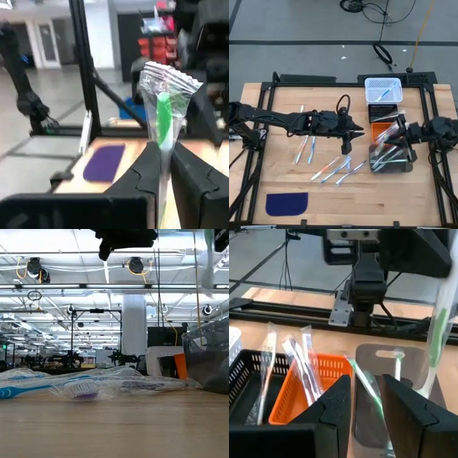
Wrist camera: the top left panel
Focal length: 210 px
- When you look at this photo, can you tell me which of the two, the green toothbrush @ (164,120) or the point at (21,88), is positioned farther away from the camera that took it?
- The point at (21,88)
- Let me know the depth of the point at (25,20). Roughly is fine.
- 5.4 meters
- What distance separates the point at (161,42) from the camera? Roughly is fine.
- 2.3 meters
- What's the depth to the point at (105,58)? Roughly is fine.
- 5.6 meters
